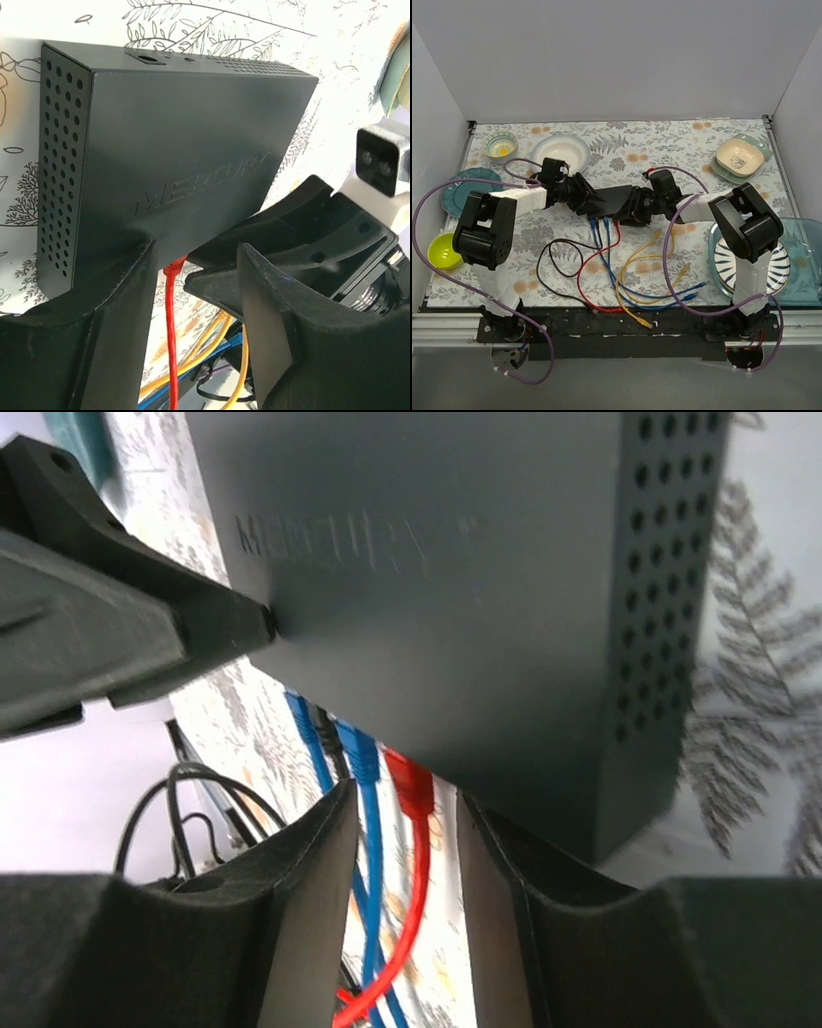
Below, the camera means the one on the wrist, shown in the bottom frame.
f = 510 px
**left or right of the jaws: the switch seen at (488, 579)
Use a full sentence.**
Relative to the end effector, the switch seen at (488, 579) falls on the right.

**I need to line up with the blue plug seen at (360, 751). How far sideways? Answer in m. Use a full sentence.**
Compared with the fingertips, the blue plug seen at (360, 751) sits off to the side by 0.016 m to the left.

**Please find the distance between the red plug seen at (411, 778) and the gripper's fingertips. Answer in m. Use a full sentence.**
The straight-line distance between the gripper tips and the red plug seen at (411, 778) is 0.005 m.

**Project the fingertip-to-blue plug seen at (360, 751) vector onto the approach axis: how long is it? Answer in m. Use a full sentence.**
The axial distance from the jaws to the blue plug seen at (360, 751) is 0.020 m.

